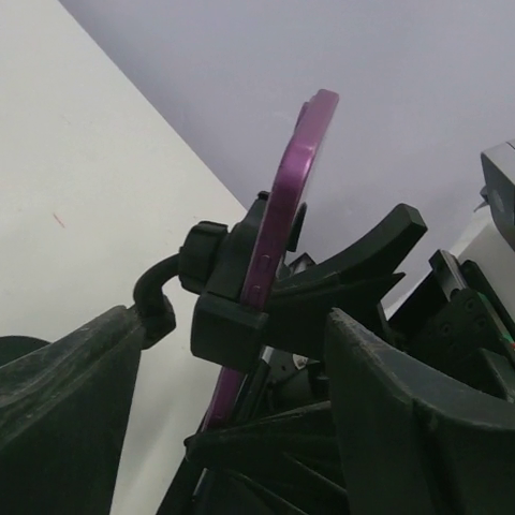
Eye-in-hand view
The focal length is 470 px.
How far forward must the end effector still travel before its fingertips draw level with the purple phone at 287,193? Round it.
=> about 1 centimeter
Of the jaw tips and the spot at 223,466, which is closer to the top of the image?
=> the jaw tips
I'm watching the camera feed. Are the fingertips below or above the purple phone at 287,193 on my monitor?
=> below
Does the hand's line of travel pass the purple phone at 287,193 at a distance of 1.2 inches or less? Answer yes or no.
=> no
